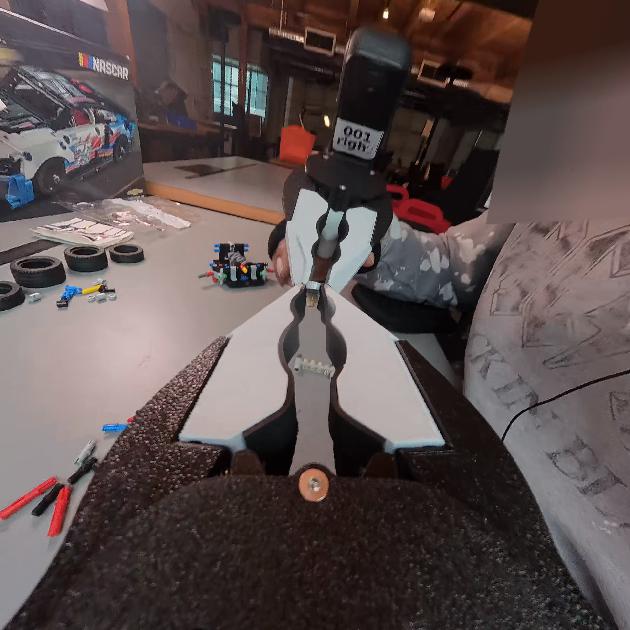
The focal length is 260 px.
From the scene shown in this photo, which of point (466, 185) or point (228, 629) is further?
point (466, 185)

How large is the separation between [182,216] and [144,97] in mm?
2948

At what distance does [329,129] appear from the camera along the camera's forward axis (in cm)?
461.6

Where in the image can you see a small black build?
[238, 269]

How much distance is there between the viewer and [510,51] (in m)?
4.320

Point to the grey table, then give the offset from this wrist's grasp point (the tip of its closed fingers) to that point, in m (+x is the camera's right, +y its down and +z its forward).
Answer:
[143, 358], offset (-0.166, 0.056, 0.102)

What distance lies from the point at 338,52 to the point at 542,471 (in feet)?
21.669

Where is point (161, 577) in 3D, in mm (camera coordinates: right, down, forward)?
(-24, 40, 41)

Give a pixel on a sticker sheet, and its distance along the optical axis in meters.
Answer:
[81, 232], 0.422 meters

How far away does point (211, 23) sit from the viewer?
400.6 centimetres

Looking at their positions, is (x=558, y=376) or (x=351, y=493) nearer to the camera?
(x=351, y=493)

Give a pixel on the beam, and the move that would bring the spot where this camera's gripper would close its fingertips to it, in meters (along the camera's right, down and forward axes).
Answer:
(313, 296), offset (-0.001, 0.004, -0.002)

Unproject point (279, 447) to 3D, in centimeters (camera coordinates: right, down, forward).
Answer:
(-1.0, 3.8, 7.6)

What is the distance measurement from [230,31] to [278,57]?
0.930 metres

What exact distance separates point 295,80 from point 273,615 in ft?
21.849

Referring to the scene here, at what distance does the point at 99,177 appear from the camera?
526 millimetres

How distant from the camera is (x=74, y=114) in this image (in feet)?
1.488

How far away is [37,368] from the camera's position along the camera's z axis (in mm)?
222

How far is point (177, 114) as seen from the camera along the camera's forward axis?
115.59 inches

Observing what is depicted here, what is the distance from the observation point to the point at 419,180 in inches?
169.29

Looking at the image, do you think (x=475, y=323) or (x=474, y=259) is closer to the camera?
(x=475, y=323)
